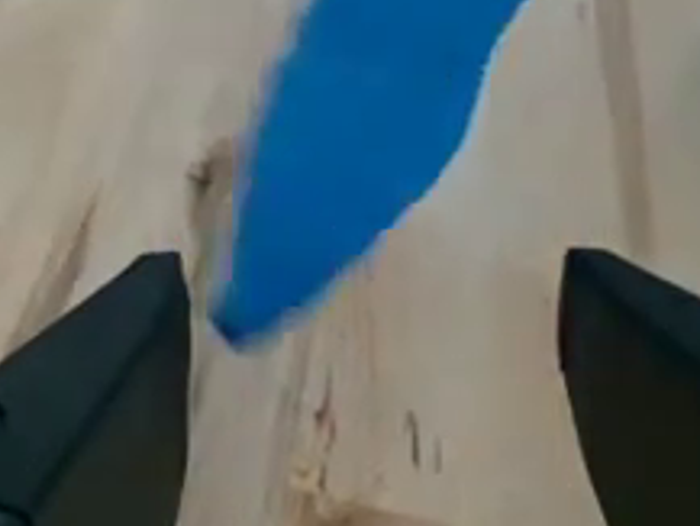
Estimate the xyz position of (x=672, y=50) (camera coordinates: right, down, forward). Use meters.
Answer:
(0.123, -0.082, 0.403)

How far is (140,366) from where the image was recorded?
0.264ft

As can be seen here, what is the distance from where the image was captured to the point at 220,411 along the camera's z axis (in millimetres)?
254

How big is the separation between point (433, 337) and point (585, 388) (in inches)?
7.10

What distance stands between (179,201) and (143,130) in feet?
0.104

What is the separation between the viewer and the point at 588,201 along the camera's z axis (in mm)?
333

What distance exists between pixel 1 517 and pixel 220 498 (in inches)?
7.26

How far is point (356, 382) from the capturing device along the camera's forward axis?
0.267 meters

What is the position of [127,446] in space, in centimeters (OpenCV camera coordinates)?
(-1.7, 1.3, 7.8)

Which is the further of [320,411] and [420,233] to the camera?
[420,233]

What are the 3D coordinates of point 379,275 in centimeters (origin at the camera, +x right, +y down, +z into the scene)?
(0.7, 0.3, 29.4)

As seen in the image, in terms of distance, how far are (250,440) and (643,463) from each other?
0.550 feet

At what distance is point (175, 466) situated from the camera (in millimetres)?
98

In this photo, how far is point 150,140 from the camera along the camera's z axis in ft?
1.023

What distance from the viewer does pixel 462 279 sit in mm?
299

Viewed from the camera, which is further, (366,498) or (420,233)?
(420,233)

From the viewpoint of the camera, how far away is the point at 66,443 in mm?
67

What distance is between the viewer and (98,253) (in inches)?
10.99

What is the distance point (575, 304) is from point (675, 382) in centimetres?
2.1

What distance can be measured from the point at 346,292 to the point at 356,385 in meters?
0.030
